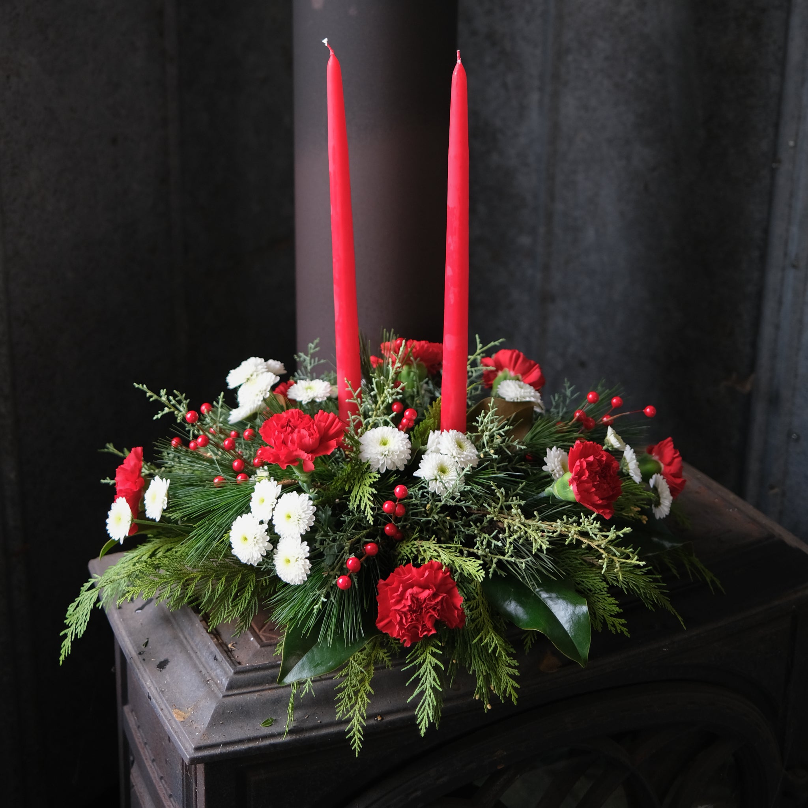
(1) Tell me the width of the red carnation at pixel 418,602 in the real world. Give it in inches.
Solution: 2.2 inches.
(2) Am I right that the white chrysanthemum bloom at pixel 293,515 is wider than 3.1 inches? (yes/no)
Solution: No.
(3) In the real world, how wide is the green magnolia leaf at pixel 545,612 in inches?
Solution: 1.5 inches.
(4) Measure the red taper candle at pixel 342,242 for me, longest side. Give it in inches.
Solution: 10.6 inches.
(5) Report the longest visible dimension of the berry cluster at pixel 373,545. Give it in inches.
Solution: 3.2 inches.
